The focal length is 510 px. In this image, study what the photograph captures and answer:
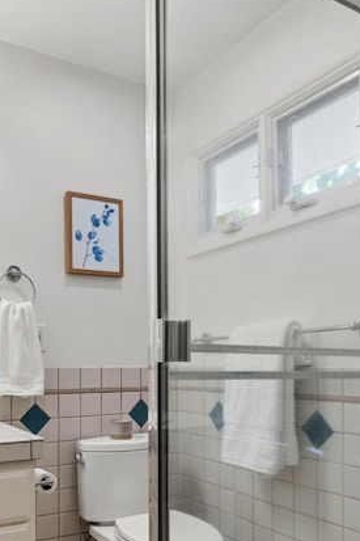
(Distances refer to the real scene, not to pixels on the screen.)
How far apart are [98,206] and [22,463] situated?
1.21m

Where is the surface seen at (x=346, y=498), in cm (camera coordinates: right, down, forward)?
(37, 51, 111)

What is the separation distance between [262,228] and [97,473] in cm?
120

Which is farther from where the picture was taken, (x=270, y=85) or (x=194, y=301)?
(x=270, y=85)

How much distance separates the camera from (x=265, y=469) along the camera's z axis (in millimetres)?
1023

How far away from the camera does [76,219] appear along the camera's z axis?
7.15 ft

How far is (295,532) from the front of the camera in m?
1.04

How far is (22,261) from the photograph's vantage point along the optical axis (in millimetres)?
2017

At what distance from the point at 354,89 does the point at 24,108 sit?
1347mm

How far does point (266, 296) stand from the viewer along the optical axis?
118 centimetres

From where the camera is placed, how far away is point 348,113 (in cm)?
131

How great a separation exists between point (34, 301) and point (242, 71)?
1.15 metres

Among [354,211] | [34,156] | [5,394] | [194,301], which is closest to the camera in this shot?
[194,301]

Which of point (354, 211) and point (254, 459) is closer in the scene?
point (254, 459)

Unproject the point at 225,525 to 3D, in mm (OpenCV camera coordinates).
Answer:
(91, 505, 940)

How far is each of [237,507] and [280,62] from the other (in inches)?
41.2

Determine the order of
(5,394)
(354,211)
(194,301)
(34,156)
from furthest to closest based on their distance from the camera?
1. (34,156)
2. (5,394)
3. (354,211)
4. (194,301)

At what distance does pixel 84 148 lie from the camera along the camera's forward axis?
2284 mm

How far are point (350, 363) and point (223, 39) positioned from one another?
78 centimetres

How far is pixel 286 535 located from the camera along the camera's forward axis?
1.03 m

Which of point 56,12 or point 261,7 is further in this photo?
point 56,12

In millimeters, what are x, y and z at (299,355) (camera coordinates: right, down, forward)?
(255, 198, 1138)

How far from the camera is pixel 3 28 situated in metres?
2.09
